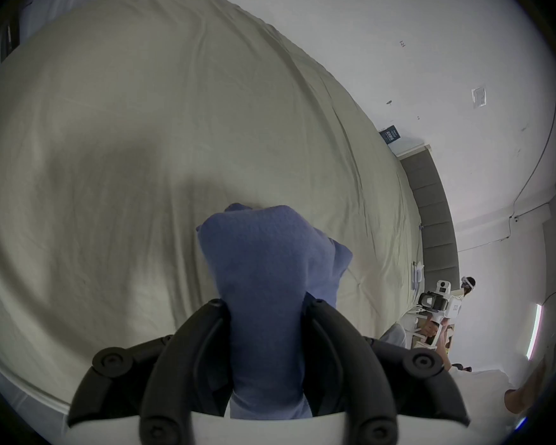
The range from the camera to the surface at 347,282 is 29 centimetres.
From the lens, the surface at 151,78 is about 13 centimetres away.
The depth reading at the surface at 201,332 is 6 centimetres.
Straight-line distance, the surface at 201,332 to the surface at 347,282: 28 centimetres.
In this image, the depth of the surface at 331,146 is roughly 36 centimetres.
